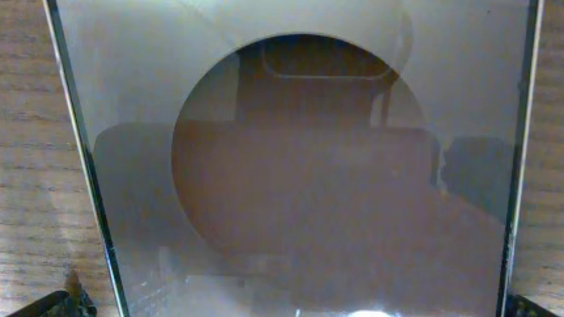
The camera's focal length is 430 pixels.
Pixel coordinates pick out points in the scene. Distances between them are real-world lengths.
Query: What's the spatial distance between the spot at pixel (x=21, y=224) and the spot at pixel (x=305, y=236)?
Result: 6.0cm
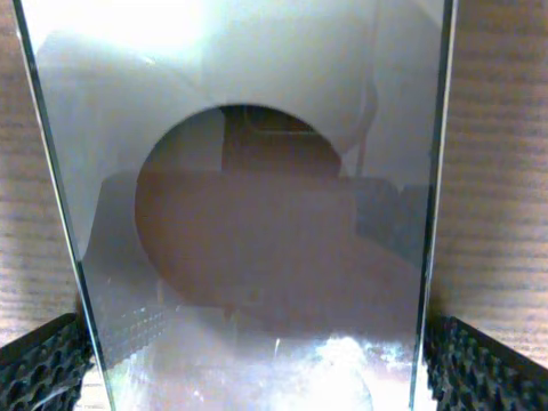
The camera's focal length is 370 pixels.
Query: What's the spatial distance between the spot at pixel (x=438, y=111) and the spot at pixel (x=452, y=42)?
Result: 1.3cm
